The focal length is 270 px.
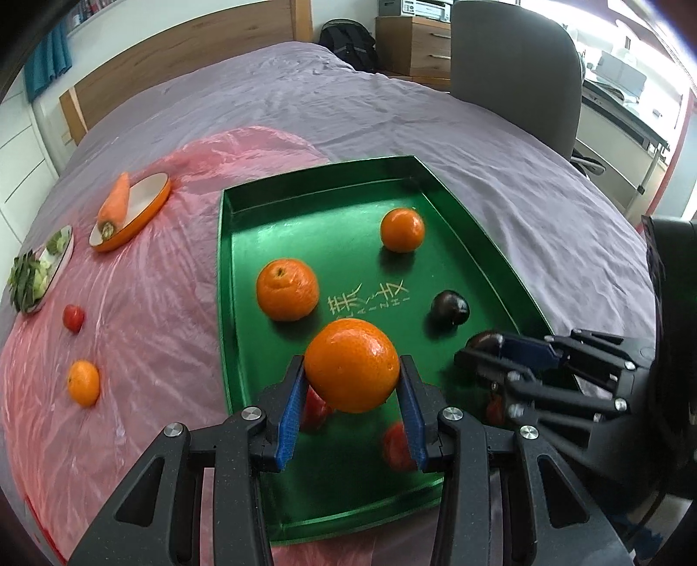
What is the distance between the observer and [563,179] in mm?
304

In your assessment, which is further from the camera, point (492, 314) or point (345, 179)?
point (345, 179)

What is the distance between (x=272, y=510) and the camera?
119 mm

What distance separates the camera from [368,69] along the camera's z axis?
115.0 cm

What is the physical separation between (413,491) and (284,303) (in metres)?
0.146

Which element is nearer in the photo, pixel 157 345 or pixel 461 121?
pixel 157 345

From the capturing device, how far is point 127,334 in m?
0.184

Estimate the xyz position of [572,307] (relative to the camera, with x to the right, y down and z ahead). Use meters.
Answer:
(0.212, 0.013, 0.189)

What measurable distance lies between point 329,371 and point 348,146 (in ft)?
1.155

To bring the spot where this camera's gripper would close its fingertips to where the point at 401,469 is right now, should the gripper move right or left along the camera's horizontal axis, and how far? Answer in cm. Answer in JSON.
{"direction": "right", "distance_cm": 2.9}

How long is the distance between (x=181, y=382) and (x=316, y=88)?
804mm

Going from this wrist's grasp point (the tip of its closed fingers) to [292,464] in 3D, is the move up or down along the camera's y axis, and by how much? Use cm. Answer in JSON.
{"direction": "down", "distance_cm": 7.1}

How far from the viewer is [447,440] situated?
0.227ft

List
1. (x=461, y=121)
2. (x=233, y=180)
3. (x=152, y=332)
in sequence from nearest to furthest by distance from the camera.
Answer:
(x=152, y=332) → (x=233, y=180) → (x=461, y=121)

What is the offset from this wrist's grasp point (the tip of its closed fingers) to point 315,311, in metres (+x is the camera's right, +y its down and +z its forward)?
(-0.025, -0.022, 0.069)

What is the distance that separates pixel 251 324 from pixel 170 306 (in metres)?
0.084

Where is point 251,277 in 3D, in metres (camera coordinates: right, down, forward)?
(-0.084, -0.014, 0.217)

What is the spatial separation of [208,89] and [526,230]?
114.6cm

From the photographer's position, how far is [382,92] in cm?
53.6

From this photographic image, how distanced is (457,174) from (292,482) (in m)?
0.360

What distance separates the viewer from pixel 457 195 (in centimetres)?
27.7

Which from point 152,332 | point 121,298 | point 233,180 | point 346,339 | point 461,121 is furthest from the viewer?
point 461,121

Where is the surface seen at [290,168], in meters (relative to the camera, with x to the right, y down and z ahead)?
(-0.074, -0.159, 0.307)

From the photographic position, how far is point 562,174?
1.033ft

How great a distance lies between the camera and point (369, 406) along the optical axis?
10.3 cm

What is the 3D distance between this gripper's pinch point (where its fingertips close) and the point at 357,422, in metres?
0.052

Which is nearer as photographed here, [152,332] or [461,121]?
[152,332]
